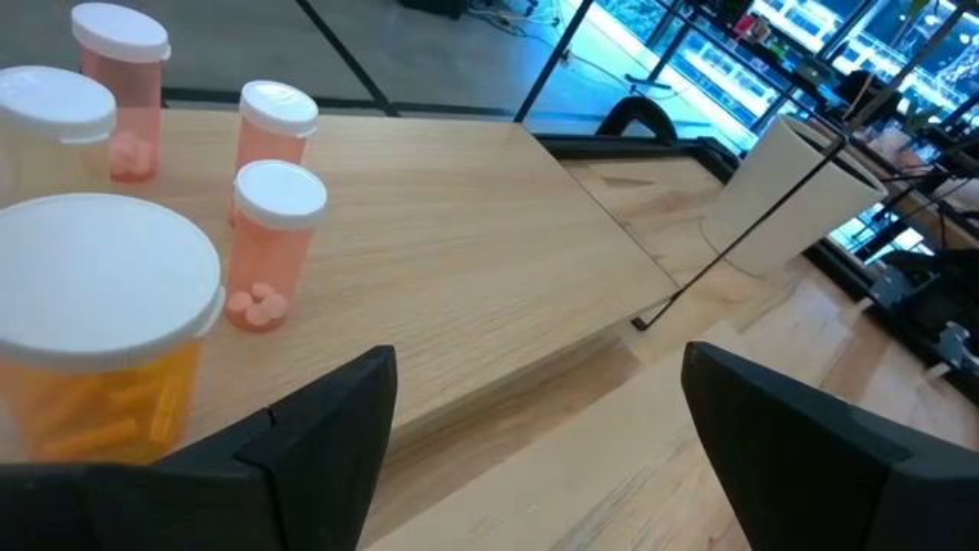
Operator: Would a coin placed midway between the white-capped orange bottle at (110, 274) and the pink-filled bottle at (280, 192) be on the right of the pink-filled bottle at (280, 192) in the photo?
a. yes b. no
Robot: b. no
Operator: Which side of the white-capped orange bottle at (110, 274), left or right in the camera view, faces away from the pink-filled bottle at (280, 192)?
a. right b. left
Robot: b. left
